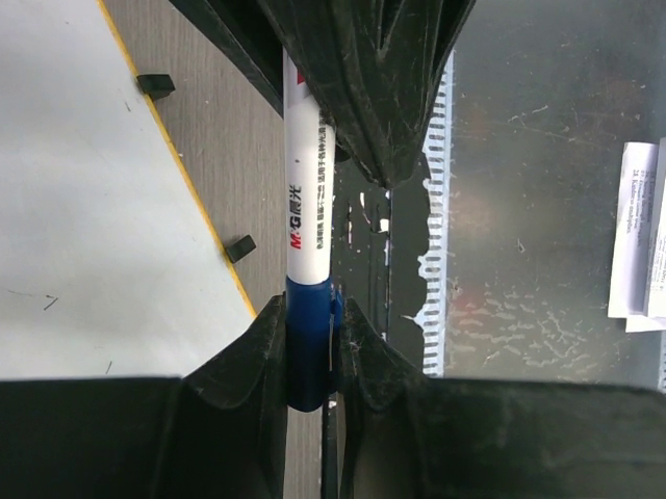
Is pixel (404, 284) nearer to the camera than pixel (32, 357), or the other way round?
Pixel (32, 357)
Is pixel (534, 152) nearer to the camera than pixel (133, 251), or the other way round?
Pixel (133, 251)
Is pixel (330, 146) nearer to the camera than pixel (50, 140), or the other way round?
Pixel (330, 146)
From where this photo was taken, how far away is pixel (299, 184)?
9.3 centimetres
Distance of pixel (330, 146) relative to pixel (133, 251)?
21.8 centimetres
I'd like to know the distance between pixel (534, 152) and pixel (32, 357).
49.0 centimetres
